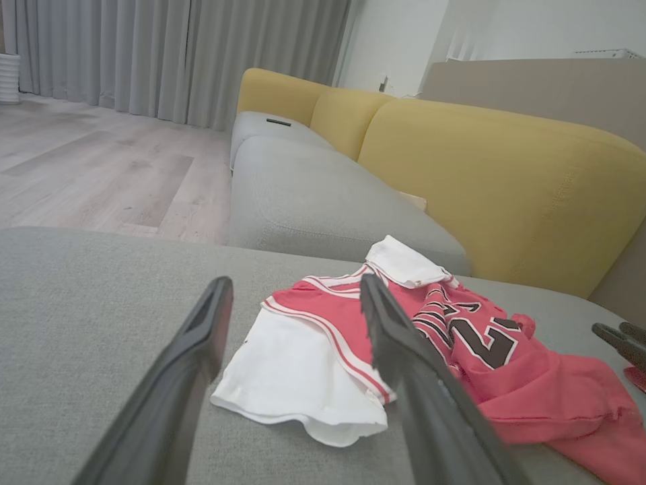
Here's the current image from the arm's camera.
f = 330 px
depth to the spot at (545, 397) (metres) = 0.26
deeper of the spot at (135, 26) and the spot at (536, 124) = spot at (135, 26)
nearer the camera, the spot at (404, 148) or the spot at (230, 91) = spot at (404, 148)
